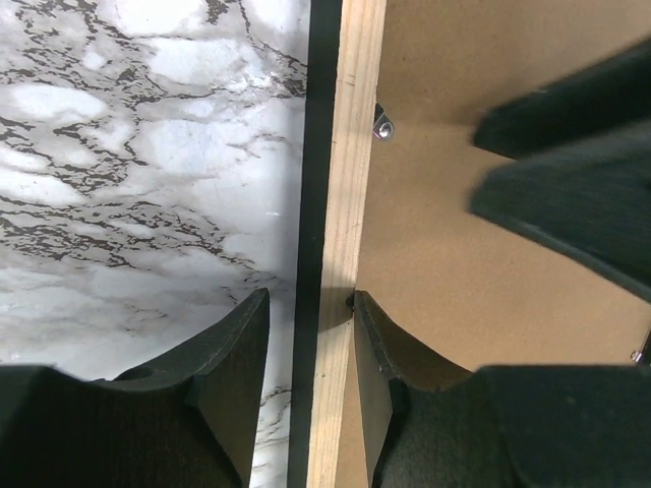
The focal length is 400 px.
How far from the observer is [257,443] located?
179 millimetres

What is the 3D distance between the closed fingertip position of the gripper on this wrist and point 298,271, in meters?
0.013

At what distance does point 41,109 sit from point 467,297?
0.183 meters

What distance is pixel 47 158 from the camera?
0.107m

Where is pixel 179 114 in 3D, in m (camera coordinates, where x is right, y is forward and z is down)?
(-0.045, 0.118, -0.040)

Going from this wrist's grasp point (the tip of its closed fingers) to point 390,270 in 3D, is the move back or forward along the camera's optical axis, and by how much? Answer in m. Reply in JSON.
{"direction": "forward", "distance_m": 0.020}

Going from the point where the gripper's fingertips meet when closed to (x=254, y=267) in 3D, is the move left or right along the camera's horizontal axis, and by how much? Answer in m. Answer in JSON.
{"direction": "left", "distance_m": 0.021}

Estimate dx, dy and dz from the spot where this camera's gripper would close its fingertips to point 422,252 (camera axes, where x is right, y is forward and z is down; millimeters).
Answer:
(47, 24, -17)

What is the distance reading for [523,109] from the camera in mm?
128

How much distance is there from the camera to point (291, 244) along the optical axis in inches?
5.98

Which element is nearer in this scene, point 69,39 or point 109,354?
point 69,39

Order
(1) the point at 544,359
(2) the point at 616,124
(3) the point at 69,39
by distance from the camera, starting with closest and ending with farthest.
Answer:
1. (3) the point at 69,39
2. (2) the point at 616,124
3. (1) the point at 544,359

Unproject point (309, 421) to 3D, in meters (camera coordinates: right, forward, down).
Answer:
(-0.008, 0.163, 0.071)

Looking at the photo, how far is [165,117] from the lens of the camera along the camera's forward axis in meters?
0.117

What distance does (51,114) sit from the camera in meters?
0.104

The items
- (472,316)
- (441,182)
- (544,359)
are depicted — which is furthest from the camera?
(544,359)

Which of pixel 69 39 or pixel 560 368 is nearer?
pixel 560 368

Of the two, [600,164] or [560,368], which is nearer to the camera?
[560,368]

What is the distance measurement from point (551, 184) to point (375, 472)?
0.073 meters

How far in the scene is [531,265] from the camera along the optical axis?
0.214 m

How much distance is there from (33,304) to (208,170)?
0.214ft

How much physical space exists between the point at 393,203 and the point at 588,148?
0.257ft

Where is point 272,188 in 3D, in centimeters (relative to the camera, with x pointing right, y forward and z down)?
(-2.0, 14.0, -2.1)

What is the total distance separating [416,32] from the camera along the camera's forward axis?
13.7cm

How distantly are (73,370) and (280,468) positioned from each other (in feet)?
0.356

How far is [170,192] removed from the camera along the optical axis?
125 millimetres

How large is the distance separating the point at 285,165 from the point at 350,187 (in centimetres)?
2.5
